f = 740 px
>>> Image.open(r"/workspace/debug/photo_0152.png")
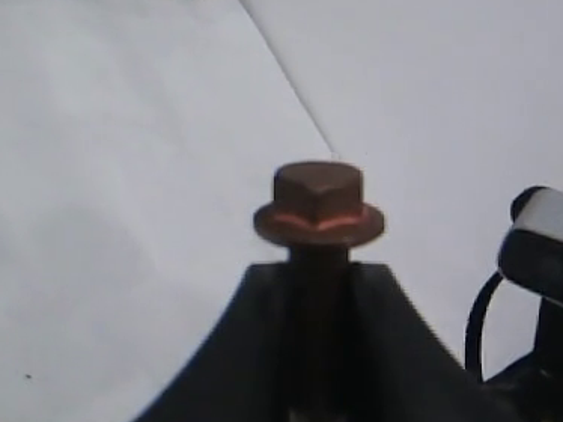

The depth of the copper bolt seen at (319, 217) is 4.2 inches.
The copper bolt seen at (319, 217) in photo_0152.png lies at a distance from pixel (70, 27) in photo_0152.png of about 23.8 inches.
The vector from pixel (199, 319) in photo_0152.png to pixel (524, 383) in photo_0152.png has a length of 14.7 inches.
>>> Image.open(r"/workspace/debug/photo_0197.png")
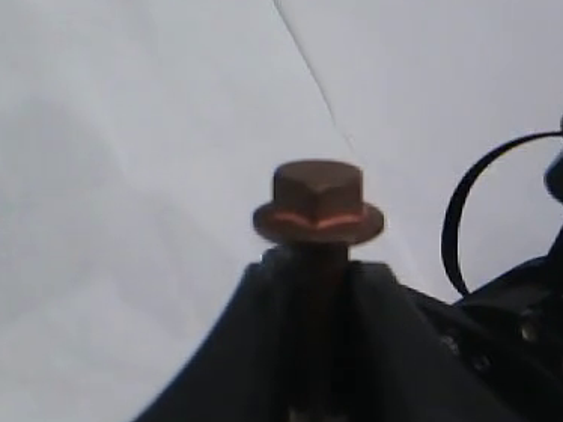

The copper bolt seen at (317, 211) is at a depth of 4.2 inches.
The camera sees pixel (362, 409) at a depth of 3.8 inches.
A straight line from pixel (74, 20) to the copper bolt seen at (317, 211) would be 21.0 inches long.
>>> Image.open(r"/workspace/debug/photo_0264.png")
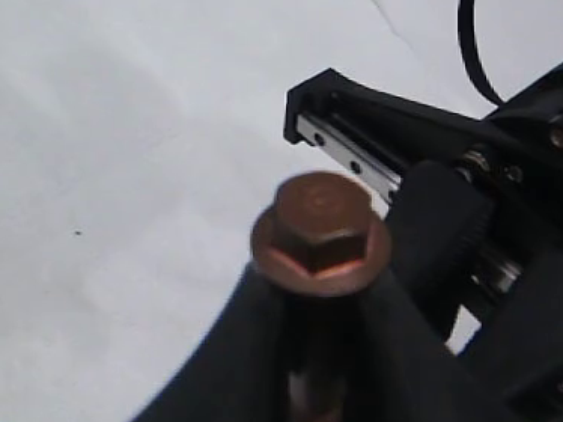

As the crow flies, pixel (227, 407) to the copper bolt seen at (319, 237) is 1.1 inches.
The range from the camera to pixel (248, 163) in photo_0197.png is 27.4 inches.
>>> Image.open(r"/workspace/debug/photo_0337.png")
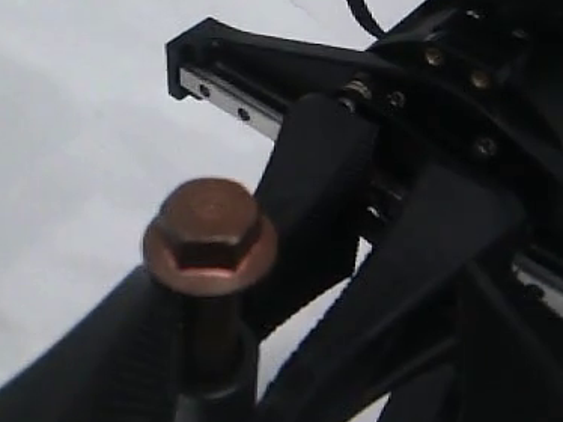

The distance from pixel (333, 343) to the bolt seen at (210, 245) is 1.8 inches.
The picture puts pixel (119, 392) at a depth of 3.6 inches.
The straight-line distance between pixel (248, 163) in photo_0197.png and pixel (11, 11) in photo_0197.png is 9.9 inches.
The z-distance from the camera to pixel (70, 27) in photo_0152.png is 25.8 inches.
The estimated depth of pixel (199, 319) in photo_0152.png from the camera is 23.4 inches.
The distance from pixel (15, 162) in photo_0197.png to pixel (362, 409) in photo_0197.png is 17.1 inches.
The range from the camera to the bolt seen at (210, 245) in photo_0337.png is 4.2 inches.
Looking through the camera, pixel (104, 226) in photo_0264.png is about 18.2 inches away.
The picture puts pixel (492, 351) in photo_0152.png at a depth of 33.2 inches.
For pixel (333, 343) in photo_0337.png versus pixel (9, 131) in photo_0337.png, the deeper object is pixel (9, 131) in photo_0337.png.
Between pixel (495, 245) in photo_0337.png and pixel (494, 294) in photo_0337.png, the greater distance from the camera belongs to pixel (495, 245) in photo_0337.png.
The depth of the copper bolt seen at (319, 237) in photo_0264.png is 4.0 inches.
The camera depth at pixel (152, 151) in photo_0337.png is 22.2 inches.
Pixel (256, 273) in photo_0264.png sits 4.4 inches from the camera.
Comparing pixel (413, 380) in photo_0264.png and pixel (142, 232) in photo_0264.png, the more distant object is pixel (142, 232) in photo_0264.png.
